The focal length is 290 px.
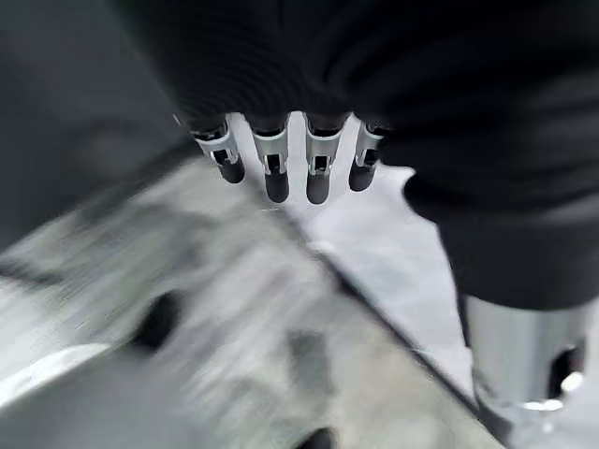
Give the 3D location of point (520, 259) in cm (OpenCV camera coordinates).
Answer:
(5.2, 0.4, 7.1)

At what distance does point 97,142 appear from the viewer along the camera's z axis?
1.198ft

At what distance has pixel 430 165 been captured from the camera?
67 millimetres

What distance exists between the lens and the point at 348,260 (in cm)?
67.3

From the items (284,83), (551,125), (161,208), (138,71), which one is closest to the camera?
(551,125)

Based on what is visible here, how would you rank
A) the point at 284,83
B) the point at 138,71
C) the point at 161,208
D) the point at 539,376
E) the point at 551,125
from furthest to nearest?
the point at 161,208
the point at 138,71
the point at 539,376
the point at 284,83
the point at 551,125

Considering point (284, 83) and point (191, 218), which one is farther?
point (191, 218)

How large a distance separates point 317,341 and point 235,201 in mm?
387

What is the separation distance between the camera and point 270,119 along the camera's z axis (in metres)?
0.11

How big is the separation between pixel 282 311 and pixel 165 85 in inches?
25.00

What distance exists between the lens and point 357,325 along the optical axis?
28.48 inches

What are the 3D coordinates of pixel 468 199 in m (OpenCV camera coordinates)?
(0.037, -0.010, 0.067)

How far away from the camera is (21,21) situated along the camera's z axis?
20.0 cm

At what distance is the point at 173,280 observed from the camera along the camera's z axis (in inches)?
24.95

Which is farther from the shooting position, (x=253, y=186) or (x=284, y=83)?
(x=253, y=186)

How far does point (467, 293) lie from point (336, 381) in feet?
2.19

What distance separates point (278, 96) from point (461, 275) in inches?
2.86

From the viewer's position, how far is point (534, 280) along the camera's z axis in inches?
2.86

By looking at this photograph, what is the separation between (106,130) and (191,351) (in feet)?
1.47

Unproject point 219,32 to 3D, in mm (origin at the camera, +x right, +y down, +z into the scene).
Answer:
(-18, -44, 61)

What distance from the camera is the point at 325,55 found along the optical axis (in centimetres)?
6.1

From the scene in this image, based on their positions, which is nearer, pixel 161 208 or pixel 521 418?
pixel 521 418

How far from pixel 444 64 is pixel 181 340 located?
0.68 m
